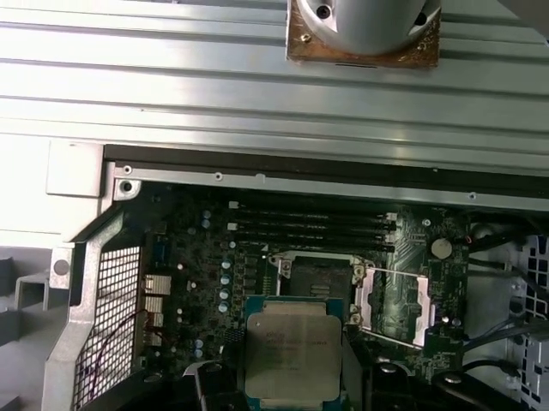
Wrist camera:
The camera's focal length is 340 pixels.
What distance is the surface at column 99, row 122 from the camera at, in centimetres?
approx. 35.9 cm

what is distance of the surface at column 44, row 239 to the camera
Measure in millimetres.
approx. 355 mm

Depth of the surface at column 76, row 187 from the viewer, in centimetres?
approx. 18.4 cm

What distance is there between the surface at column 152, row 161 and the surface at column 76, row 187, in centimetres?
approx. 4.3 cm

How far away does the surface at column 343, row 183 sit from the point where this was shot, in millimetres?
approx. 183 mm

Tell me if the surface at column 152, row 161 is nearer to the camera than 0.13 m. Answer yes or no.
no

